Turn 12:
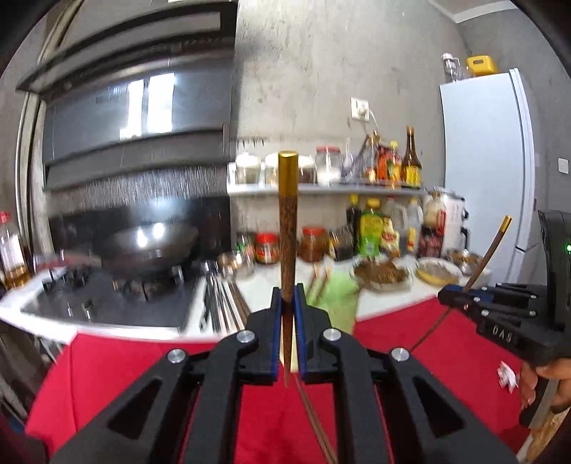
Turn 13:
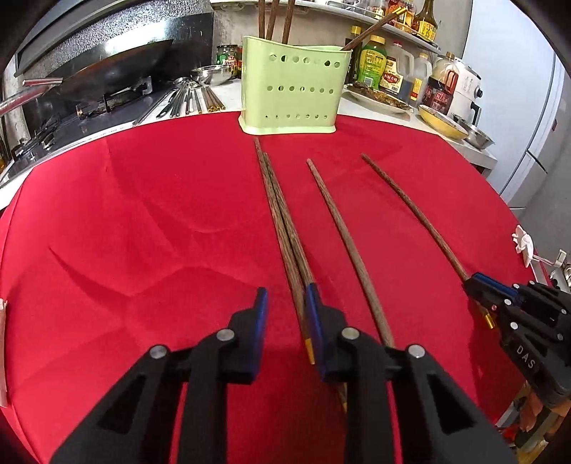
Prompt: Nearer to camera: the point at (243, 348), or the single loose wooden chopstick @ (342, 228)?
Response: point at (243, 348)

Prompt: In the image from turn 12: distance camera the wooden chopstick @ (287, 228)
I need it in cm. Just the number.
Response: 8.4

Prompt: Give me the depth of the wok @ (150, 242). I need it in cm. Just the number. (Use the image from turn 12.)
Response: 65.8

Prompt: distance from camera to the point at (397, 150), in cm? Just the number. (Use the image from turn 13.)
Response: 29.8

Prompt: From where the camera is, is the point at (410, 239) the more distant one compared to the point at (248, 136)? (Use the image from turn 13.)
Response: No.

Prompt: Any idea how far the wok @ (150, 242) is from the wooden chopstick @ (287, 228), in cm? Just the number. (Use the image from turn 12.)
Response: 73.9

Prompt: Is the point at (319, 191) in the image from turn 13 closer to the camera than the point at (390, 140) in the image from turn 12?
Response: Yes.

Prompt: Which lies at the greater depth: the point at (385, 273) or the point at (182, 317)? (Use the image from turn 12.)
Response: point at (385, 273)

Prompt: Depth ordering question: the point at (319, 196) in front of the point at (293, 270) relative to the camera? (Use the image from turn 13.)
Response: No.

